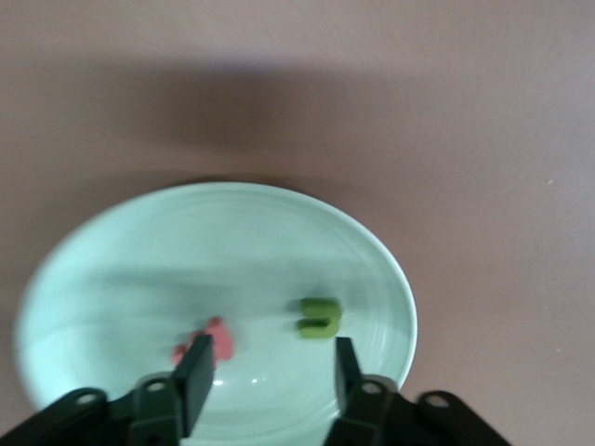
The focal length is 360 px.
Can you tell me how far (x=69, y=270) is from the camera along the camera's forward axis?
160 mm

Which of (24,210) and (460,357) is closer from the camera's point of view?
(24,210)

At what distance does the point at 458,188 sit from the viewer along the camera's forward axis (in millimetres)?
190

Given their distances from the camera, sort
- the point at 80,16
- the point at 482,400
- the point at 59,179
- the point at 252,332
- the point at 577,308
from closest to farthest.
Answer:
the point at 80,16 → the point at 59,179 → the point at 252,332 → the point at 577,308 → the point at 482,400

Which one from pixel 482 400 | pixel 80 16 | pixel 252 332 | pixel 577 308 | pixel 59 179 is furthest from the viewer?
pixel 482 400

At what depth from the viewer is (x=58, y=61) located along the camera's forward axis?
0.477ft

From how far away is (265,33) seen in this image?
0.150 metres

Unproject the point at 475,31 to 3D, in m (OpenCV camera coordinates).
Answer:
(0.078, -0.086, 0.159)

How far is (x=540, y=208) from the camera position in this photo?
201 millimetres

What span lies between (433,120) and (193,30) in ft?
0.379

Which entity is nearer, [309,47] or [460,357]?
[309,47]

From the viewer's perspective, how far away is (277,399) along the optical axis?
22.7 centimetres

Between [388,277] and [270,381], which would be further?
[270,381]

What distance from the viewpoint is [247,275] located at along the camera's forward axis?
192mm

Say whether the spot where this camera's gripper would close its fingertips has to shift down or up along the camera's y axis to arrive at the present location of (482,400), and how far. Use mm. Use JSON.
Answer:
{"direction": "down", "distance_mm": 68}

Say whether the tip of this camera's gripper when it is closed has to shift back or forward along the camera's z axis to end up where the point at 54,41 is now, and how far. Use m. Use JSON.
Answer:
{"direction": "back", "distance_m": 0.021}

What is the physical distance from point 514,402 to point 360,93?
10.02 inches

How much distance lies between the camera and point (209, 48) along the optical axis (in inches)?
5.91

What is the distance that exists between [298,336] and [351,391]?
9.7 cm

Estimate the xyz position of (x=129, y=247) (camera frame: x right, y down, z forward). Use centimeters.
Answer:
(-8.2, 1.1, 17.4)

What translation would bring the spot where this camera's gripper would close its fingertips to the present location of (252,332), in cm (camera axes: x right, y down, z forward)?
(-1.6, 0.2, 4.3)

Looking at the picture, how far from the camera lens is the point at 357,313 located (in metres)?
0.206

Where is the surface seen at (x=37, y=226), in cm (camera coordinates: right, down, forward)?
(-12.6, 0.1, 17.1)

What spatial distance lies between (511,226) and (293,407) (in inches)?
6.78

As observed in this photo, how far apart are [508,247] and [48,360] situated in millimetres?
255

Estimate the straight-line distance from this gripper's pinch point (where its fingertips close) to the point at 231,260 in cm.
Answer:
5.3

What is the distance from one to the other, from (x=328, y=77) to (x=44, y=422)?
0.521 feet
